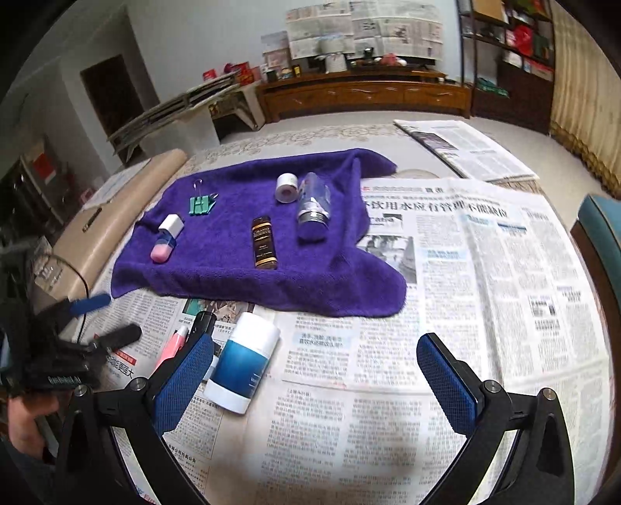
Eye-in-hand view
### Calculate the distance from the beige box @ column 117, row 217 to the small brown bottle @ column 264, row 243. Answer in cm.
approximately 39.0 cm

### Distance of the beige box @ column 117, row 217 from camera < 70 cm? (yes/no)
yes

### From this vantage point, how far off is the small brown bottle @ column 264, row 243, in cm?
approximately 25.1 cm

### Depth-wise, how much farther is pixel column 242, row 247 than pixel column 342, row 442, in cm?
approximately 13.2 cm

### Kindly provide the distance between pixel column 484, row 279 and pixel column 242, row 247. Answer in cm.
approximately 26.2 cm

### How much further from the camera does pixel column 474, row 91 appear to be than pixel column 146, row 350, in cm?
approximately 107.8 cm

